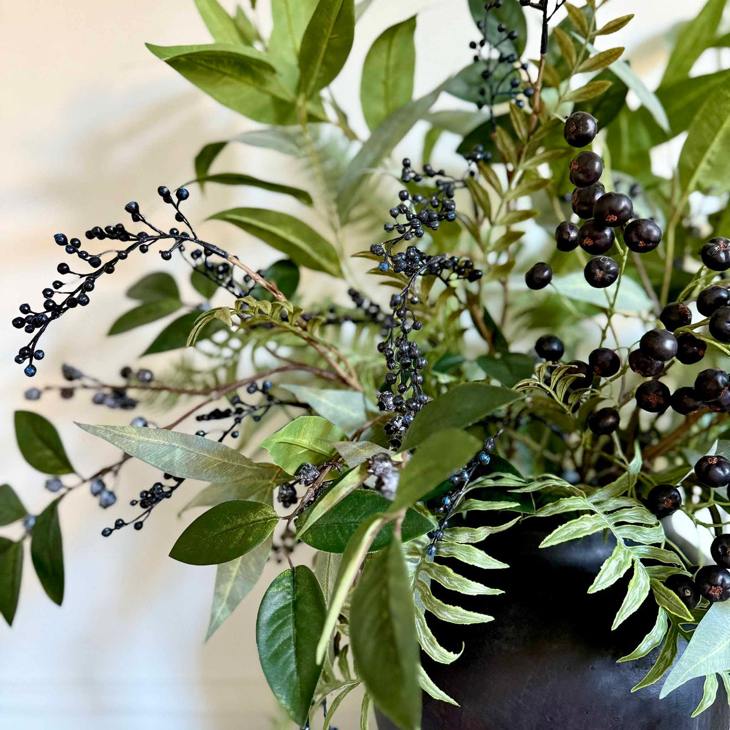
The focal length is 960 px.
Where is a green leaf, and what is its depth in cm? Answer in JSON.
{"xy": [175, 451], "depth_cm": 60.6}
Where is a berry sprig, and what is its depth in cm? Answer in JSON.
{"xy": [117, 255], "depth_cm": 58.9}
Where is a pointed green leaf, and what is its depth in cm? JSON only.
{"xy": [225, 533], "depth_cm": 58.8}
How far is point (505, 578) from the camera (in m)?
0.660
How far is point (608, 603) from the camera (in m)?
0.637
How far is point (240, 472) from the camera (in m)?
0.632
